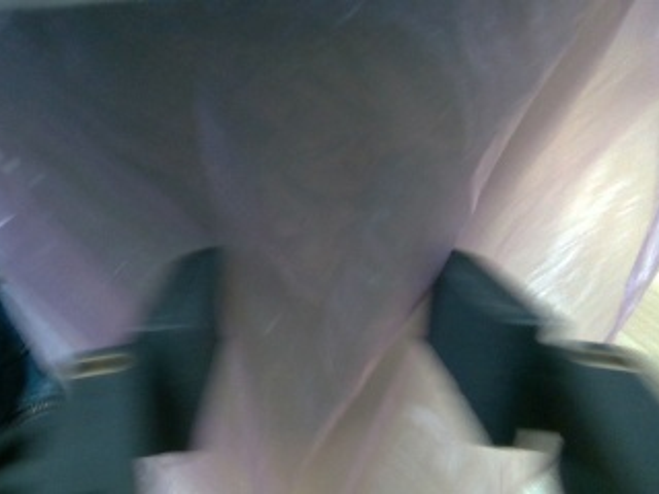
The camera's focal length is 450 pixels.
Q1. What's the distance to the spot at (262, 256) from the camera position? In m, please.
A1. 0.098

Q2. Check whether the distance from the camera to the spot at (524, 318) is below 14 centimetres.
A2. yes

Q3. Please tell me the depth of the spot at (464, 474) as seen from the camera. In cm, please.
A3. 19.2

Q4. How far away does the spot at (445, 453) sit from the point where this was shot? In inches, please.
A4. 7.7

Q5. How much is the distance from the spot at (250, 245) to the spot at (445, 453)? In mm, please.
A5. 147

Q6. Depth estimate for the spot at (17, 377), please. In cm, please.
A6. 25.0

